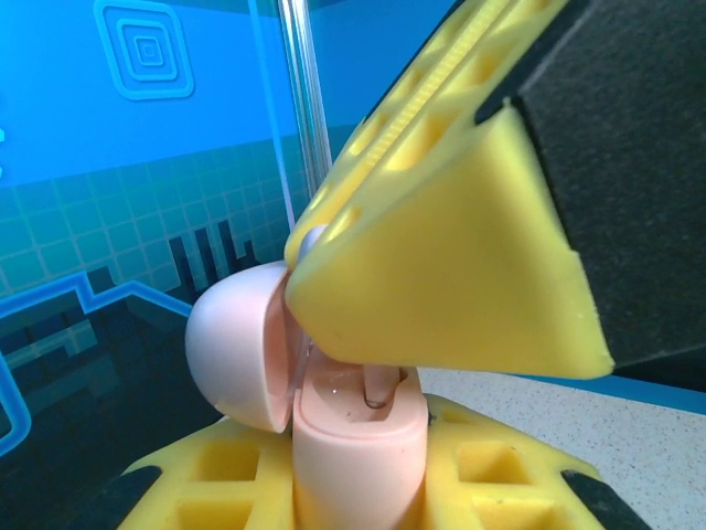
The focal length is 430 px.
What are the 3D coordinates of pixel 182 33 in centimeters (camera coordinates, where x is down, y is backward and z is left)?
(-31.3, -57.8, 23.1)

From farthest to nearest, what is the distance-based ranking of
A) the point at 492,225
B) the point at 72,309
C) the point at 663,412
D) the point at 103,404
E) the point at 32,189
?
the point at 663,412, the point at 103,404, the point at 72,309, the point at 32,189, the point at 492,225

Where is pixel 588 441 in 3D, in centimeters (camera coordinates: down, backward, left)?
(22.2, -53.5, -29.7)

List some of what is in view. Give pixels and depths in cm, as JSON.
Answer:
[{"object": "charging case", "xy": [357, 446], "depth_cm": 5.8}]

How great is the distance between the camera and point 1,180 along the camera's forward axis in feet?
1.41

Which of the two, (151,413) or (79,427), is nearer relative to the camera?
(79,427)

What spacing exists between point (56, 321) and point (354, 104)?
0.54 m

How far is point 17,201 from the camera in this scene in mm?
440

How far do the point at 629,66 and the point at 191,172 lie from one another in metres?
0.63

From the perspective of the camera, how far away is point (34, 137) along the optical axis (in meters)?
0.45

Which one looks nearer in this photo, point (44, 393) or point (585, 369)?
point (585, 369)

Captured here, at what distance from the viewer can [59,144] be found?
46.7cm

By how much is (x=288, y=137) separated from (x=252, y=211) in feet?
0.51

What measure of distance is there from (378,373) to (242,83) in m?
0.69

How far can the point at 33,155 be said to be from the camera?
44.9 centimetres

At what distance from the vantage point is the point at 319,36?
72.7 cm

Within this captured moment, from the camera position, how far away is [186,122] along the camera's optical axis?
0.59 metres

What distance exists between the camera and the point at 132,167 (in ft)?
1.76
